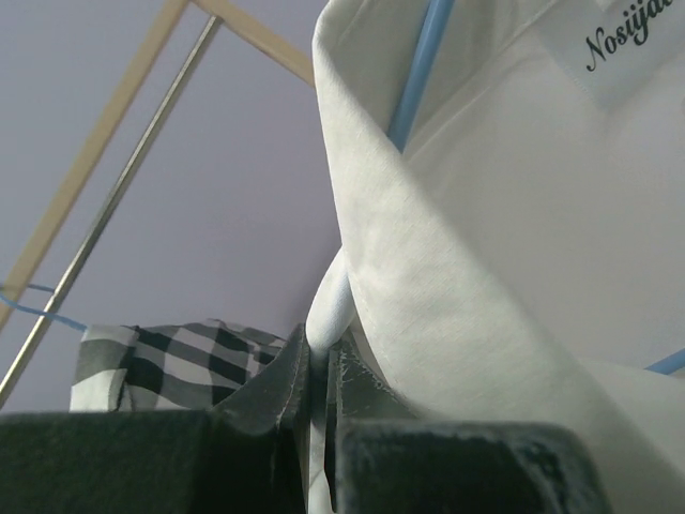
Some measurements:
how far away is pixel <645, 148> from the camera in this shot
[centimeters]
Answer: 19.4 cm, roughly.
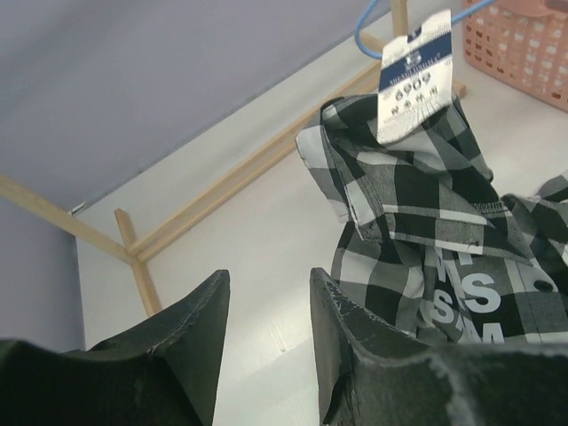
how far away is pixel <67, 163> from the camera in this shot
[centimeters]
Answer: 69.6 cm, roughly.
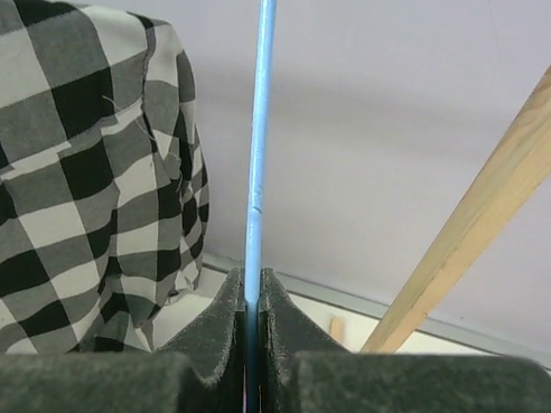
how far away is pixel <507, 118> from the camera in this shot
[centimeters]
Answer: 40.3 cm, roughly.
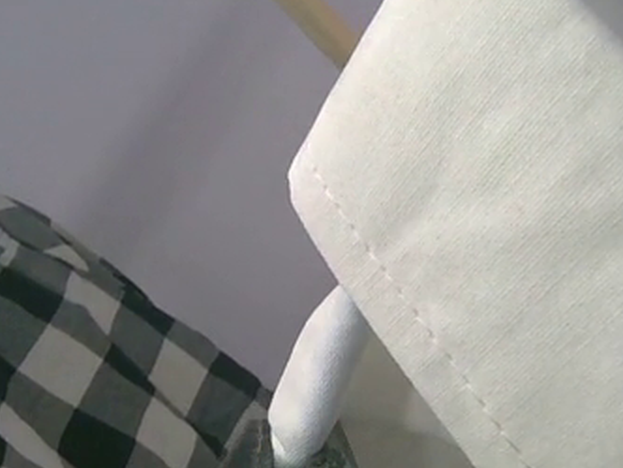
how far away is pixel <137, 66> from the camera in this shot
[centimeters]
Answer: 64.7 cm, roughly.
